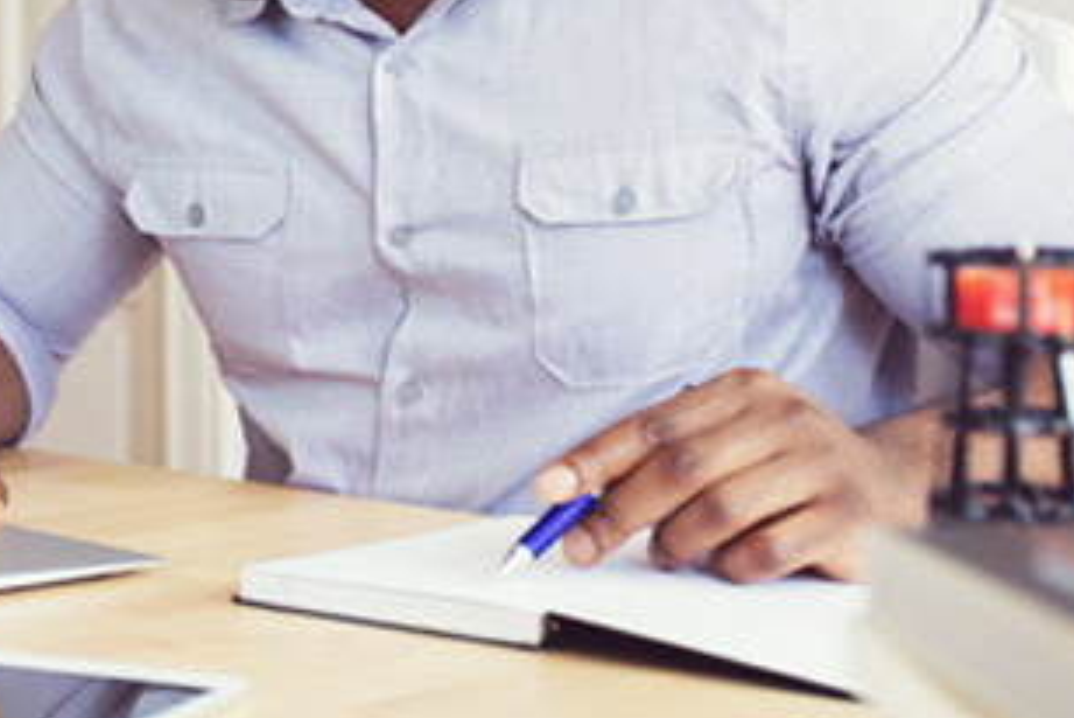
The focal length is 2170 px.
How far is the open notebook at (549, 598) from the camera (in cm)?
93.3
